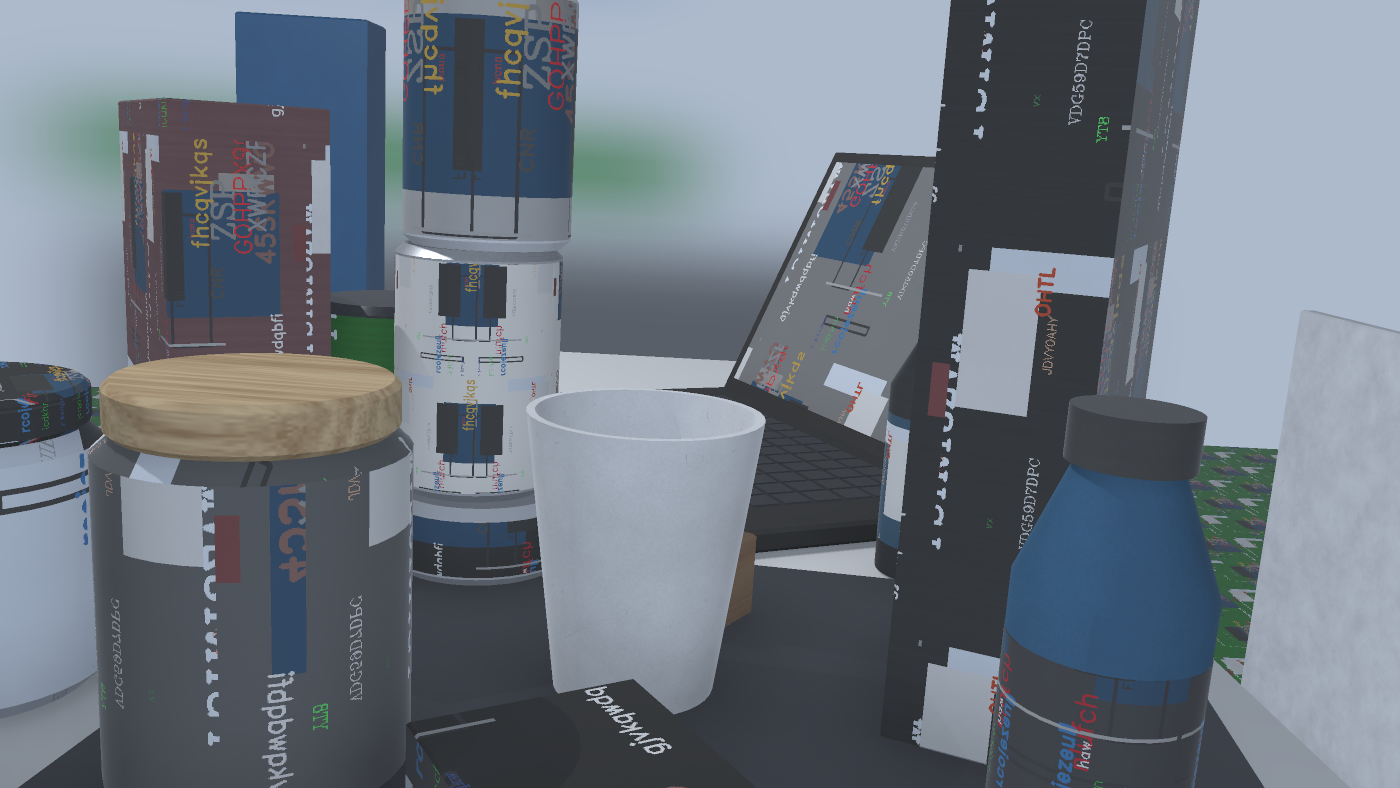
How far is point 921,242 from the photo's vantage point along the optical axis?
790mm

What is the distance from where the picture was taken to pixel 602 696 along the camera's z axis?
1.166ft

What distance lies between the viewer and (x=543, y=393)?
0.525 meters

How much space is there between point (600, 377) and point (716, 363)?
0.144 meters

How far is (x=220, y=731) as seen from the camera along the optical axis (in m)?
0.310

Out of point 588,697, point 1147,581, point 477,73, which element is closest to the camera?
point 1147,581

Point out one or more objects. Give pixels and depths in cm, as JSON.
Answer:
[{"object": "bottle", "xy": [1111, 611], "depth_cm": 25.9}, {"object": "jar", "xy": [252, 572], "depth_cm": 30.3}]

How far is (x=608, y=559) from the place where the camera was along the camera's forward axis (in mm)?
387

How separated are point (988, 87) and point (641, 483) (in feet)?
0.529

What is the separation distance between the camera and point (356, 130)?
2.469m

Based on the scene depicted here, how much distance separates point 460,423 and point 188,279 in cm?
12.3

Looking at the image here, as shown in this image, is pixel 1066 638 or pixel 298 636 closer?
pixel 1066 638

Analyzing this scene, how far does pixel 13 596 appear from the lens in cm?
37.2

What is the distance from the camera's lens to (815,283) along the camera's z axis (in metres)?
0.882

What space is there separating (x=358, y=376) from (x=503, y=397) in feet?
0.549

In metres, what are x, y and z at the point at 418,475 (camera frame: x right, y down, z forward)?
(-0.123, 0.036, 0.517)

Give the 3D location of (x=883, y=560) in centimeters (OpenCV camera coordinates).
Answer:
(8.7, 7.9, 56.3)

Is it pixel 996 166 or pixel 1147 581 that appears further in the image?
pixel 996 166
